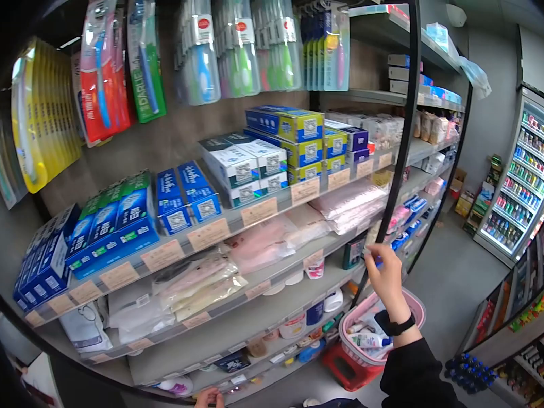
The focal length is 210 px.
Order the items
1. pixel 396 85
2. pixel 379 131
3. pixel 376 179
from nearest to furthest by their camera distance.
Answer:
pixel 379 131
pixel 376 179
pixel 396 85

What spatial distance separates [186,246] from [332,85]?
0.43 meters

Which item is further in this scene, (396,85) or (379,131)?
(396,85)

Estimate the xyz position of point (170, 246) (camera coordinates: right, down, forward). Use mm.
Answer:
(-130, 52, 241)

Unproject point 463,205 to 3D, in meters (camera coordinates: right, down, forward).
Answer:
(2.617, -0.020, 1.978)

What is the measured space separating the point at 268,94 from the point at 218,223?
0.44 metres

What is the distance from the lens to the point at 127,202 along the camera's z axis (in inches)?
11.13

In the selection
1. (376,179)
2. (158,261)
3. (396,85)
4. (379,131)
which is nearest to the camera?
(158,261)

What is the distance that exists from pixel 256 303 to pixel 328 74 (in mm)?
662

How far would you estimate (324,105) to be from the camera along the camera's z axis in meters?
0.61

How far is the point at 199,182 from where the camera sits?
32.2 cm

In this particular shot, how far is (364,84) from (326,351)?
5.269 feet

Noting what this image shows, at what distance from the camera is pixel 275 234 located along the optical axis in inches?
15.91

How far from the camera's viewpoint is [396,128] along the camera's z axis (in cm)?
51.2

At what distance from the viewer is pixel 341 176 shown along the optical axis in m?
0.36

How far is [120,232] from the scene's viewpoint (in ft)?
0.74

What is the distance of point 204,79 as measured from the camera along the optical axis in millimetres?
214

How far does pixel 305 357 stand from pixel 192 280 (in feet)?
3.68

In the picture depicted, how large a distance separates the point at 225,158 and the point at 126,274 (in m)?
0.21

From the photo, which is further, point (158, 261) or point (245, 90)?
point (245, 90)

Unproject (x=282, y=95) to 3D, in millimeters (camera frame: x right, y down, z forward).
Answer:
(26, -322, 563)

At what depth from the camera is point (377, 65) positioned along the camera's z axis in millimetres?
680

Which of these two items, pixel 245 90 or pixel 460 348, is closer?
pixel 245 90
